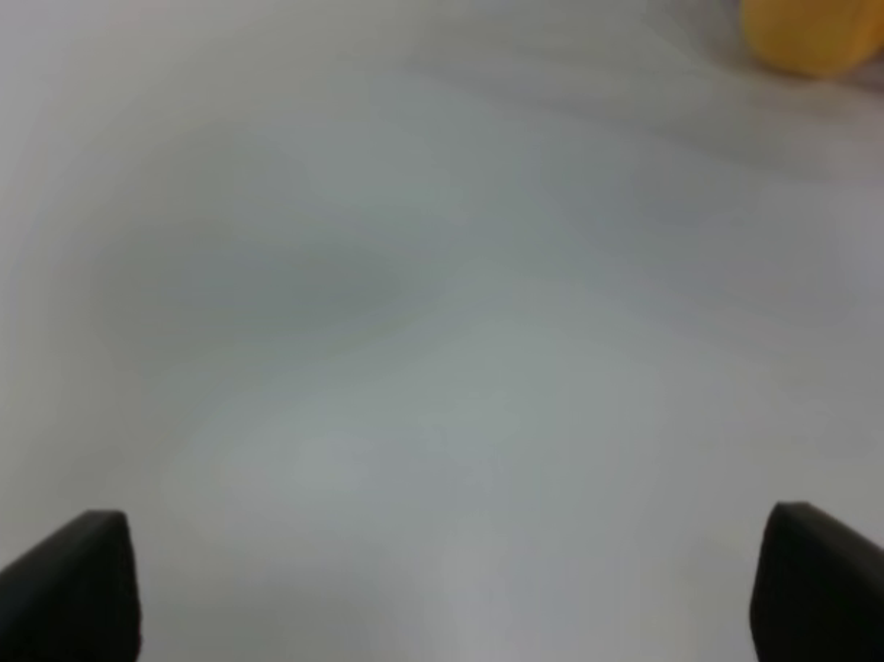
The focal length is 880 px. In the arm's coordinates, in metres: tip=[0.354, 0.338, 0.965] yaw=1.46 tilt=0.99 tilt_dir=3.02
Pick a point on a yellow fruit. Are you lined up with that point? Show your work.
Yellow fruit: at (813, 38)
Where the gripper would land, going straight down: below the picture
Gap right in the picture ≈ 0.197 m
Gap up in the picture ≈ 0.335 m
Picture right, in the arm's axes = (cos(yaw), sin(yaw)) = (cos(1.46), sin(1.46)) = (0.111, 0.994)
Picture up, in the arm's axes = (-sin(yaw), cos(yaw)) = (-0.994, 0.111)
Move = gap right × picture right + gap up × picture up = 0.197 × (0.111, 0.994) + 0.335 × (-0.994, 0.111) = (-0.311, 0.233) m
Target = tip + move = (0.354, 0.338) + (-0.311, 0.233) = (0.043, 0.571) m
Distance to move = √((-0.311)² + 0.233²) = 0.389 m
Lined up (within 0.02 m)? 0.389 ≥ 0.02, so no
